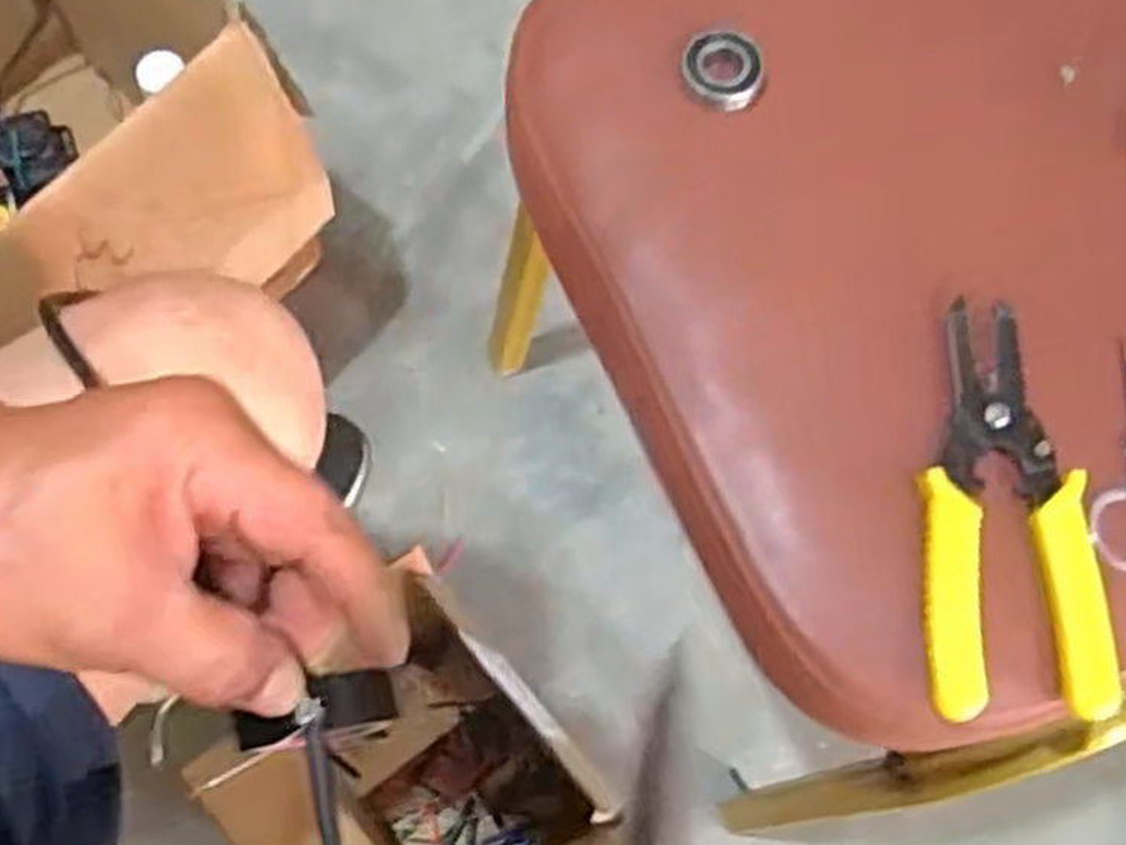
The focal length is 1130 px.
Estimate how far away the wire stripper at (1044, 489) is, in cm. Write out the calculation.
Edges: (945, 317), (988, 708)
Real size ≈ 14.6 cm
Size in pixels = √((988 − 945)² + (708 − 317)²) = 393 px
Distance from the camera = focal length × real size ÷ size in pixels = 1130 × 14.6 ÷ 393 = 42.0 cm
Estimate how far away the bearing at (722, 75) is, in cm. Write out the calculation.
Edges: (680, 69), (764, 69)
Real size ≈ 3.5 cm
Size in pixels = 764 − 680 = 84 px
Distance from the camera = focal length × real size ÷ size in pixels = 1130 × 3.5 ÷ 84 = 47.1 cm
